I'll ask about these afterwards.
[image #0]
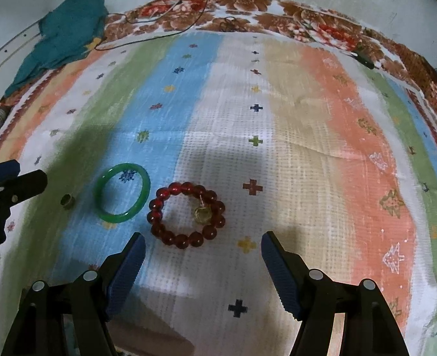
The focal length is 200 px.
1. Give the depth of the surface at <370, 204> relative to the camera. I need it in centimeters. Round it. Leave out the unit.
18
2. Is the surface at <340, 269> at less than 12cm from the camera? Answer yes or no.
no
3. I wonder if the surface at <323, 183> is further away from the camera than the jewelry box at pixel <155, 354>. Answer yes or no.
yes
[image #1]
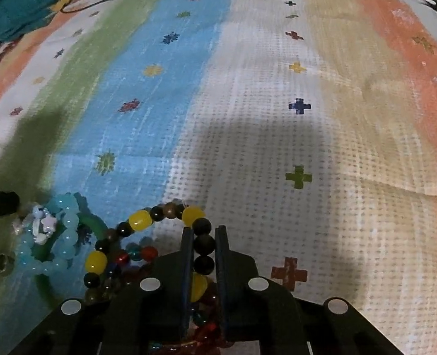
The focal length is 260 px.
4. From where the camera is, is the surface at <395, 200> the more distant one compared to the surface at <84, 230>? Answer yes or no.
no
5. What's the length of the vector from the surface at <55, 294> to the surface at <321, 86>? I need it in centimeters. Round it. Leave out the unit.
26
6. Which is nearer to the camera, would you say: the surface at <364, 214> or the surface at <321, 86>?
surface at <364, 214>
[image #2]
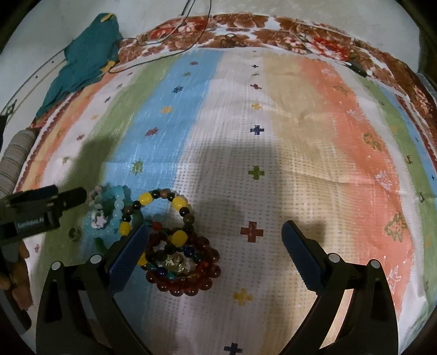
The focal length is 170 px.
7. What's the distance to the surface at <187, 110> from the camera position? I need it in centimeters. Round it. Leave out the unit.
24
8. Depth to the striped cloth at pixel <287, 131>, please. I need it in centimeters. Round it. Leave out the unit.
19
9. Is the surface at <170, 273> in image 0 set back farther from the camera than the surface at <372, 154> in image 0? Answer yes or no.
no
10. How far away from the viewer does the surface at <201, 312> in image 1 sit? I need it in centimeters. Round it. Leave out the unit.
12
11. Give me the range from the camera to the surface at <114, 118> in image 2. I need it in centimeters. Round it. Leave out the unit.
26
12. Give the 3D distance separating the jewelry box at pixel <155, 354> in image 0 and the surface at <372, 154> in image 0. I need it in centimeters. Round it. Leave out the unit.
35
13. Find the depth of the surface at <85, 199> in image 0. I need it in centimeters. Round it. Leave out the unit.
19
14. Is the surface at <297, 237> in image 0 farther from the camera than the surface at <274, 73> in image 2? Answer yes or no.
no
